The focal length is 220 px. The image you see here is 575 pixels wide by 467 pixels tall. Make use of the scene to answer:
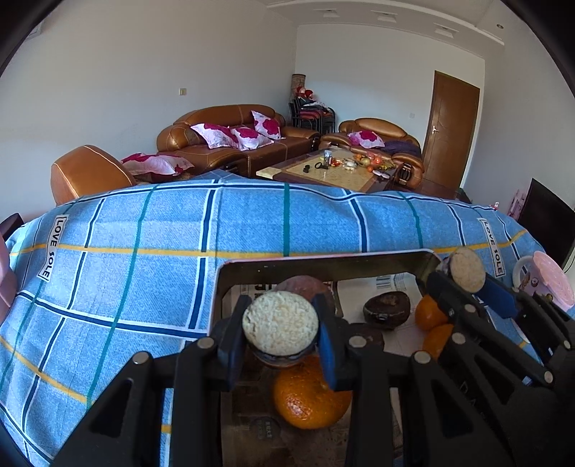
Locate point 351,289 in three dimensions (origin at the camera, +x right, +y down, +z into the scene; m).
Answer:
(0.064, 0.040, 0.191)

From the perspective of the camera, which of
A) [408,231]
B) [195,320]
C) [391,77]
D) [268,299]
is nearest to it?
[268,299]

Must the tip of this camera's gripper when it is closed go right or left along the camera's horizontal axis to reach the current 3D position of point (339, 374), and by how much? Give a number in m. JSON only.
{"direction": "right", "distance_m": 0.020}

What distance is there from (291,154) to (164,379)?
2743mm

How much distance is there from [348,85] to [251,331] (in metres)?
4.340

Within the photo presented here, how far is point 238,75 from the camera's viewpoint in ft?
7.811

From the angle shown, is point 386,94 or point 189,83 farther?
point 386,94

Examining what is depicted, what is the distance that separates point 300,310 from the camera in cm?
9.5

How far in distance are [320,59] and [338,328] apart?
15.113ft

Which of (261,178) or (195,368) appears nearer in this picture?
(195,368)

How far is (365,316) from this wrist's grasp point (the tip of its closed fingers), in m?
0.079

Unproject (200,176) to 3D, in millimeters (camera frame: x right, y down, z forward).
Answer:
(-506, -433, 1264)

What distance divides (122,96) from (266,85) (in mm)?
2354

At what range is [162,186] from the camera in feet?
0.744

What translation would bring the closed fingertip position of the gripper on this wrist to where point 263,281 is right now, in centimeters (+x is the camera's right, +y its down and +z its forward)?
(-1.5, -0.6, 4.9)

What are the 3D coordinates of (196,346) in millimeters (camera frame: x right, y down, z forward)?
(-32, 38, 72)

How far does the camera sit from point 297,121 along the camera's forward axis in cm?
334.9

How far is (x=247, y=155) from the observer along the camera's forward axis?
190.4 centimetres

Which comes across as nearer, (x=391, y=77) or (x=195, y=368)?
(x=195, y=368)

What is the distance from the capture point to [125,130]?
1.544 meters

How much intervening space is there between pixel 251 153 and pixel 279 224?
2.014 metres

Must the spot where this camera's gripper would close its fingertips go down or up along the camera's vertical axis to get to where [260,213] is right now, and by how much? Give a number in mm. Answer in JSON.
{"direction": "up", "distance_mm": 67}

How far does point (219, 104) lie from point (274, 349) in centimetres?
309.1

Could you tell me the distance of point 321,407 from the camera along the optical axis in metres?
0.090

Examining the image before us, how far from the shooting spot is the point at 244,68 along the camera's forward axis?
238.9 centimetres

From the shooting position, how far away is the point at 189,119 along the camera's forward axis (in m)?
1.945

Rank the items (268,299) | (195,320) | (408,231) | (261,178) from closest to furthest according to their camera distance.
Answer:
(268,299) → (195,320) → (408,231) → (261,178)
